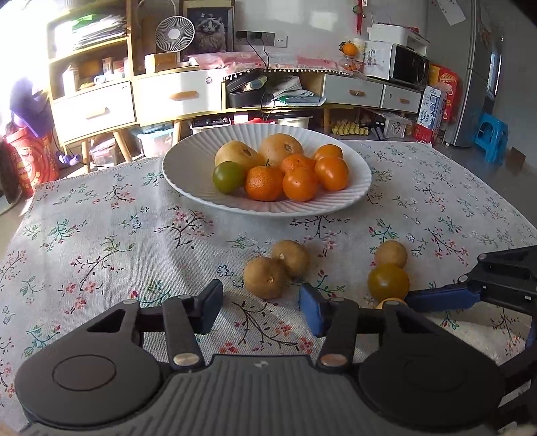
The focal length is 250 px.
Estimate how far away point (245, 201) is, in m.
0.212
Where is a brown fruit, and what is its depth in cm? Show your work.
Position in the image: (265, 277)
Opposite edges: (243, 273), (286, 282)
Size in the image = sqrt((286 - 243)^2 + (282 - 273)^2) = 44 px
True size ≈ 2.8 cm
Distance from the camera = focal length * true size / size in the image = 250 * 2.8 / 44 = 15.9 cm
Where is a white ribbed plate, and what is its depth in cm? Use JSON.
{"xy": [189, 162], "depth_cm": 24.2}
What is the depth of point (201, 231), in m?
0.201
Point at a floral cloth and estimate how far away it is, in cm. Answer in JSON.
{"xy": [103, 238], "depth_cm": 18.8}
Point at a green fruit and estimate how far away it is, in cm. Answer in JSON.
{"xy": [228, 176], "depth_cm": 20.9}
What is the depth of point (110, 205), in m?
0.220
